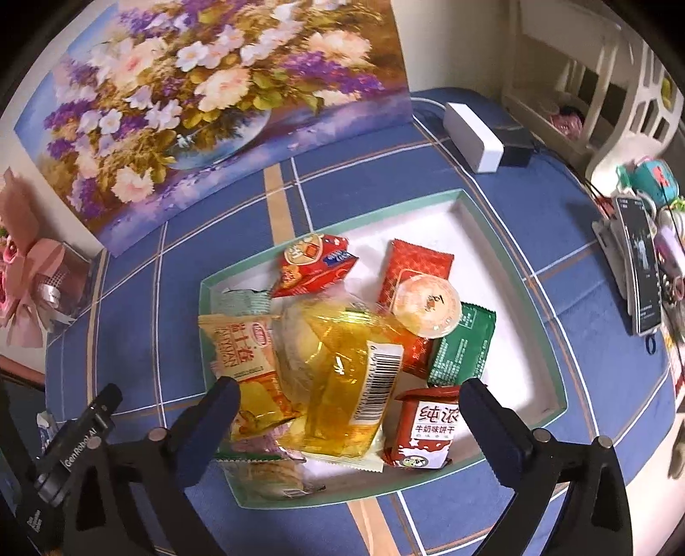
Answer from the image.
Estimate the camera's range to the spot at column 314, row 190. Report lengths in mm.
Answer: In this image, the depth of the spot at column 314, row 190 is roughly 305 mm.
The spot at column 375, row 135 — depth (mm)?
Answer: The spot at column 375, row 135 is at a depth of 327 mm.
Taking depth into account, what's the distance between the spot at column 314, row 190 and the spot at column 260, row 224 (mm)?
Answer: The distance from the spot at column 314, row 190 to the spot at column 260, row 224 is 79 mm.
what depth is the spot at column 492, row 105 at
Report lengths in mm.
Answer: The camera sees the spot at column 492, row 105 at a depth of 330 mm.
How far does the spot at column 251, row 220 sit from the spot at column 375, row 135 (mm)?
Answer: Taking depth into account, the spot at column 375, row 135 and the spot at column 251, row 220 are 215 mm apart.
